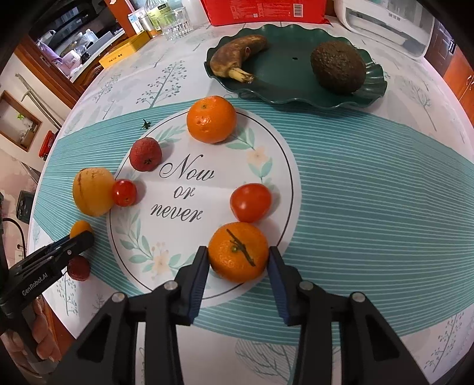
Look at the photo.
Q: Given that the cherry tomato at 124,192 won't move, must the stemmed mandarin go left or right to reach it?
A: left
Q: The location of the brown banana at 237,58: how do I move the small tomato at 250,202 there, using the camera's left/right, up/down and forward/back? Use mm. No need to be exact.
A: 9 millimeters left / 154 millimeters up / 28 millimeters forward
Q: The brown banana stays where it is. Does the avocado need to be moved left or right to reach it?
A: left
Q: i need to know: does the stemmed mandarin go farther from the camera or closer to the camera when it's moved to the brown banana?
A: farther
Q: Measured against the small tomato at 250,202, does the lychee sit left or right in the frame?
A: left
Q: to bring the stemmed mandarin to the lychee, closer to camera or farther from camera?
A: farther
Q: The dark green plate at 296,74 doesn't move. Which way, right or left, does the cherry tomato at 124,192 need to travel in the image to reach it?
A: right
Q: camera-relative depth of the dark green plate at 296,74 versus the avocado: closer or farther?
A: farther
